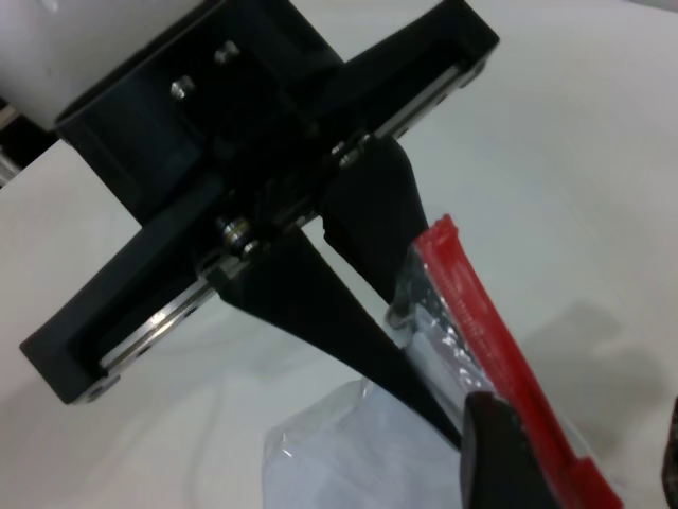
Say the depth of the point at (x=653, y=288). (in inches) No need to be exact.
12 in
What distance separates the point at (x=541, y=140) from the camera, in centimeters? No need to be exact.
39 cm
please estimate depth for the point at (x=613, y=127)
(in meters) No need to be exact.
0.37 m
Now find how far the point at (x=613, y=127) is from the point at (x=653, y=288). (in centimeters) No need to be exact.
12 cm
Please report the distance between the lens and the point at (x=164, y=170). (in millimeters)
148 mm
